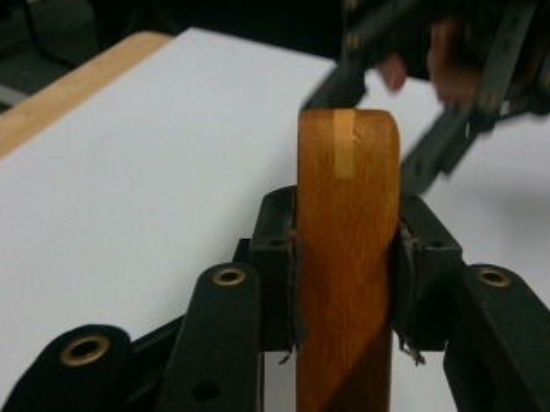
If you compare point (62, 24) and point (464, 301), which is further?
point (62, 24)

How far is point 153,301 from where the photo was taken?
0.267 metres

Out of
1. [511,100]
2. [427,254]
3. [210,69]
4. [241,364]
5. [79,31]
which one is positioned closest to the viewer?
[241,364]

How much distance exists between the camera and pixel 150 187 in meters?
0.339

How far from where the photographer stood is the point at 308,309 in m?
0.087

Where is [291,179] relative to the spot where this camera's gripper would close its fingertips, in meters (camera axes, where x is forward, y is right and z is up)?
(0.233, -0.003, 0.032)

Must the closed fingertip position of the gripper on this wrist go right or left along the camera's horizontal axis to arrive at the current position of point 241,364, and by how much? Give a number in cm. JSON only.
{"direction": "left", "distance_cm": 2.3}

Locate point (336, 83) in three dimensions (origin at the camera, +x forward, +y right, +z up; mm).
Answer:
(166, 28, 55)

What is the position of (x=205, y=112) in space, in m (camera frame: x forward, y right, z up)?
(0.415, -0.075, 0.102)

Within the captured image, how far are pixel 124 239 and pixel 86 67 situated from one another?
1.062ft

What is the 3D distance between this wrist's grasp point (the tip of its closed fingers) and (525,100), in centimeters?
9.3

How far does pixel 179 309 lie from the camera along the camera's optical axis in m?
0.262

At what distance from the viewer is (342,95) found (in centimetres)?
16.6

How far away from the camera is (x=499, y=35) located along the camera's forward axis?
134mm

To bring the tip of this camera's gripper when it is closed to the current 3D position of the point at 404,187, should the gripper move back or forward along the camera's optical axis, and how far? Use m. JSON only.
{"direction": "forward", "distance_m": 0.023}

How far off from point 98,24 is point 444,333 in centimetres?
156.4

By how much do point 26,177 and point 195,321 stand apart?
1.171ft

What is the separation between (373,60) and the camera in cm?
16.8

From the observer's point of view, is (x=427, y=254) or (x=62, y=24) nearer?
(x=427, y=254)

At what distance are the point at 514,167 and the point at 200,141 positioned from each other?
31.7cm

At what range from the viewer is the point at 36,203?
1.077 ft

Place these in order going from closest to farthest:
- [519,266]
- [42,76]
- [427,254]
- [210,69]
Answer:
[427,254] < [519,266] < [210,69] < [42,76]

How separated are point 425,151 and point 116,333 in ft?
0.376

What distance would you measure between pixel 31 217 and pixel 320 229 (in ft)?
1.022

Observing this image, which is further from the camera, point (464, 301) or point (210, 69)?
point (210, 69)

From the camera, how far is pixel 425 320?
77mm

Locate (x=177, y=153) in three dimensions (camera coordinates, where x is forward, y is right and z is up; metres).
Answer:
(0.369, -0.093, 0.051)
